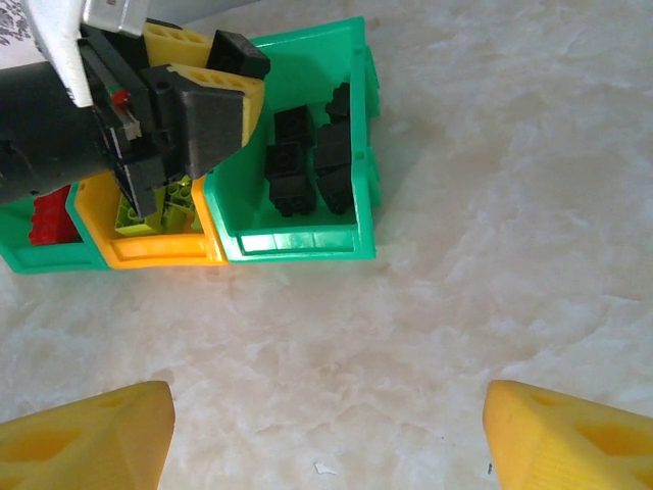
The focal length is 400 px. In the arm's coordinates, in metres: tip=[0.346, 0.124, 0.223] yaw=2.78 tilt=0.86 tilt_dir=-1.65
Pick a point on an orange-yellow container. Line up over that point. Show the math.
Orange-yellow container: at (189, 247)
Going straight down, the gripper lands at: (419, 401)
Gap right in the picture ≈ -0.172 m
Gap up in the picture ≈ 0.120 m
Picture right, in the arm's axes = (cos(yaw), sin(yaw)) = (cos(2.78), sin(2.78)) = (-0.935, 0.354)
Picture up, in the arm's axes = (-sin(yaw), cos(yaw)) = (-0.354, -0.935)
Move = gap right × picture right + gap up × picture up = -0.172 × (-0.935, 0.354) + 0.120 × (-0.354, -0.935) = (0.118, -0.173) m
New position = tip + move = (0.346, 0.124) + (0.118, -0.173) = (0.464, -0.049) m
Length of the move = √(0.118² + (-0.173)²) = 0.209 m
Lined up before the move (within 0.02 m)? 0.209 ≥ 0.02, so no
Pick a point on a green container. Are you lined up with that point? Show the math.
Green container: at (316, 58)
Going straight down, the gripper lands at: (419, 401)
Gap right in the picture ≈ -0.055 m
Gap up in the picture ≈ 0.271 m
Picture right, in the arm's axes = (cos(yaw), sin(yaw)) = (cos(2.78), sin(2.78)) = (-0.935, 0.354)
Picture up, in the arm's axes = (-sin(yaw), cos(yaw)) = (-0.354, -0.935)
Move = gap right × picture right + gap up × picture up = -0.055 × (-0.935, 0.354) + 0.271 × (-0.354, -0.935) = (-0.045, -0.273) m
New position = tip + move = (0.346, 0.124) + (-0.045, -0.273) = (0.301, -0.149) m
Length of the move = √((-0.045)² + (-0.273)²) = 0.277 m
Lined up (within 0.02 m)? 0.277 ≥ 0.02, so no
